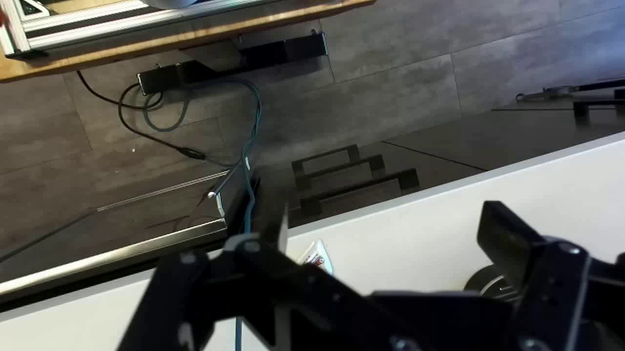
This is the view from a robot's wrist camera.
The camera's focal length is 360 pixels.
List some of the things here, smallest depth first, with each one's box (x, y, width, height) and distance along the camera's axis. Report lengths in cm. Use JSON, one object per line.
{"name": "aluminum profile frame", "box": [0, 0, 279, 57], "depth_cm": 52.9}
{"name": "black metal bracket", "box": [300, 169, 119, 46], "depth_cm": 64.8}
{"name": "black metal bracket", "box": [573, 90, 52, 35], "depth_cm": 87.5}
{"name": "black metal bracket", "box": [295, 155, 90, 36], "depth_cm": 87.6}
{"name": "black metal bracket", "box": [292, 144, 68, 33], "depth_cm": 109.6}
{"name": "black metal bracket", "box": [137, 32, 191, 63], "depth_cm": 124.8}

